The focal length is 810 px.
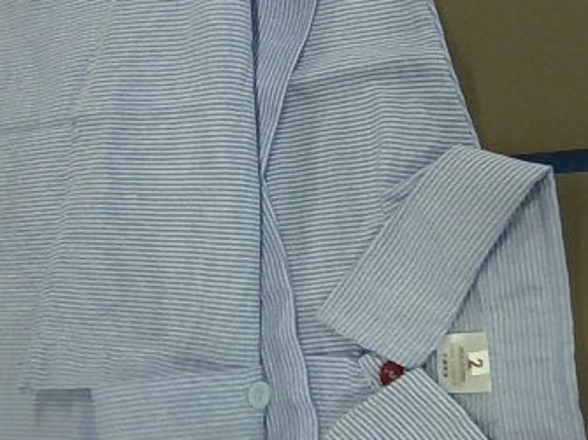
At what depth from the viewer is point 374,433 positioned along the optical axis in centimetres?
36.2

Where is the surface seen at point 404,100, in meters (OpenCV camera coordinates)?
(0.052, -0.056, 0.377)

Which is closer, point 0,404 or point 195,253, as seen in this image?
point 195,253

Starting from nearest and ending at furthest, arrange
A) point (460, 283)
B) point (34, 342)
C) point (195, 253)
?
point (460, 283), point (195, 253), point (34, 342)

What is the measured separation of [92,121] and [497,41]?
229mm

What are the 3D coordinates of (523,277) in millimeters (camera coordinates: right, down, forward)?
(100, 25, 344)

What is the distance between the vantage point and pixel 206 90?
42.9 cm

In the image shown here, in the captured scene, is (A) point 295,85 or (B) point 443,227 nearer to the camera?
(B) point 443,227

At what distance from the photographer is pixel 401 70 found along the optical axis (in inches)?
14.95

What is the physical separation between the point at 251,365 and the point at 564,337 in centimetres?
15.0

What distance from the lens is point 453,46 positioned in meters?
0.374

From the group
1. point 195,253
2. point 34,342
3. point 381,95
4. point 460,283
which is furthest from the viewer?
point 34,342

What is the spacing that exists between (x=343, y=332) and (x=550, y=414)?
10.2 centimetres

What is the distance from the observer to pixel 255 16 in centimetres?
42.5

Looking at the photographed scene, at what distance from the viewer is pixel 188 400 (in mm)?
411

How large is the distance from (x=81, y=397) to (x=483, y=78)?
0.266m

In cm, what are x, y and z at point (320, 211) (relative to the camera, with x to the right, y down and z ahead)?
(1.3, -0.4, 39.4)

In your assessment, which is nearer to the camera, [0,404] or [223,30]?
[223,30]

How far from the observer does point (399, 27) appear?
38.3 centimetres

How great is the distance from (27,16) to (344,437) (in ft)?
1.034

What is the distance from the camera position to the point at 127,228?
0.442 metres

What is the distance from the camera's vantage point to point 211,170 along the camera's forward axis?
0.420 metres

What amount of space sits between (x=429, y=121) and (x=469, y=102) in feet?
0.067
